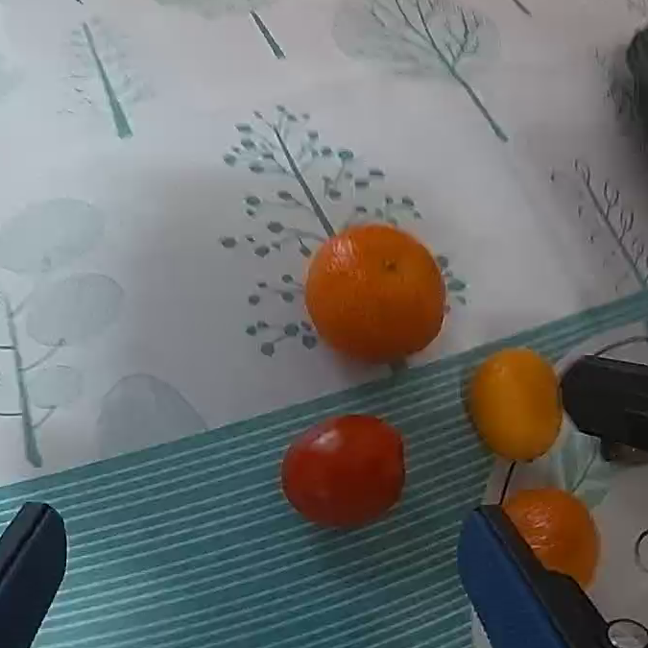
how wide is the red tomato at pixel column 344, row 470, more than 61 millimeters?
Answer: no
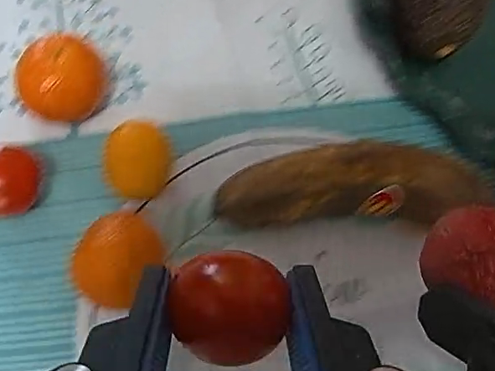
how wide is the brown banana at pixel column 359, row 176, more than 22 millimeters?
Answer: yes
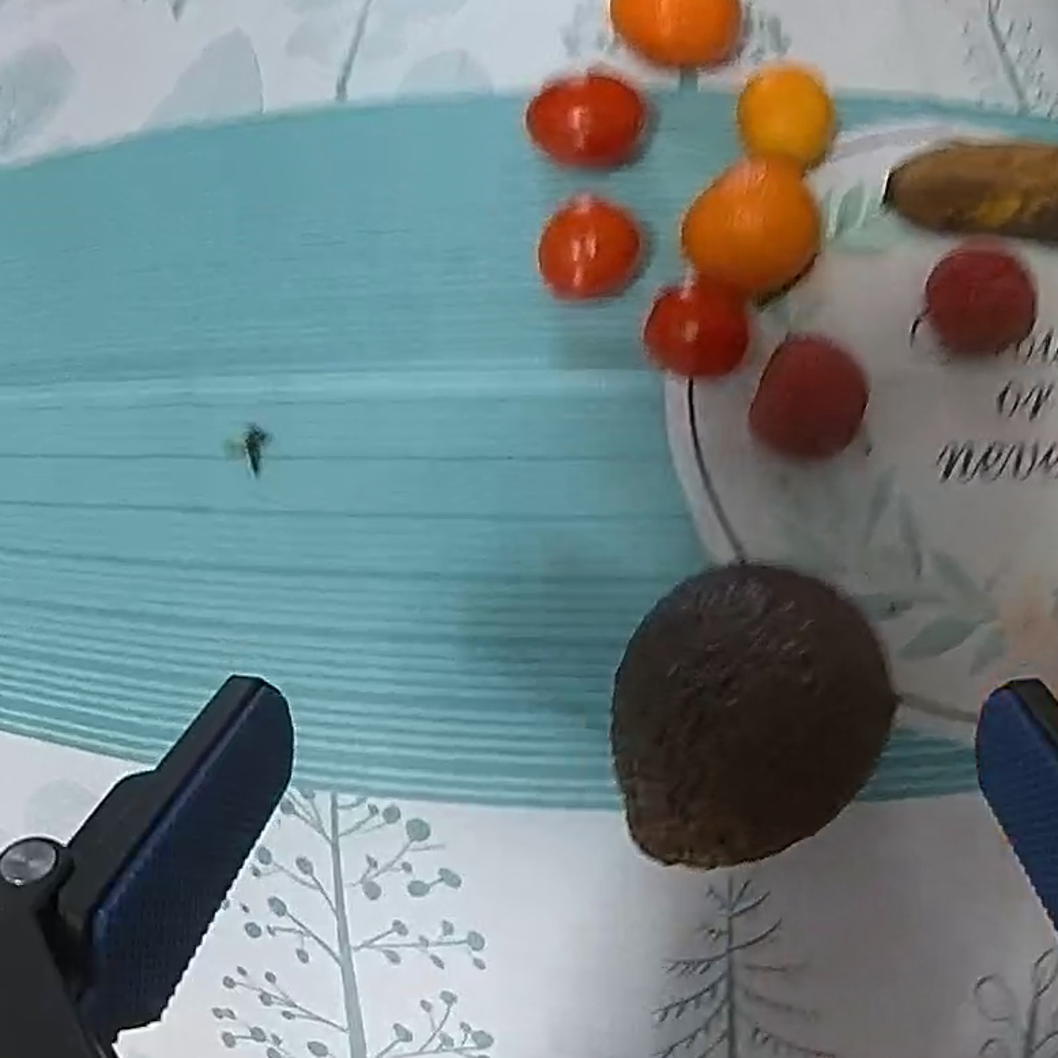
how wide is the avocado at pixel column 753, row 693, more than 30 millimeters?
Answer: yes
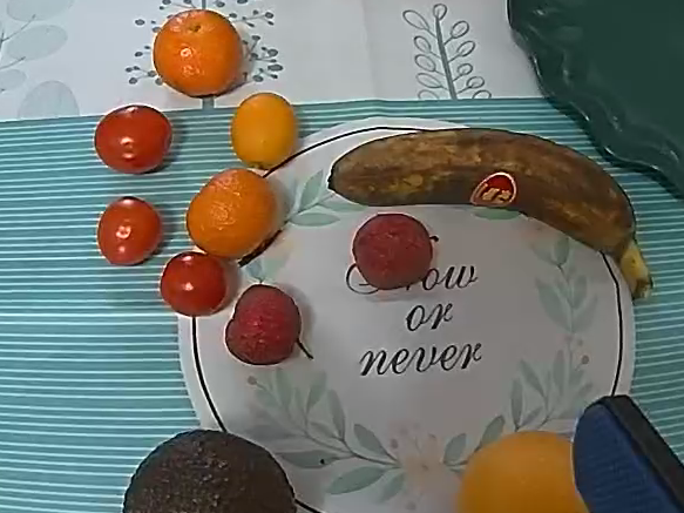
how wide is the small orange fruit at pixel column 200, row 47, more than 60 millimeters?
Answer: no
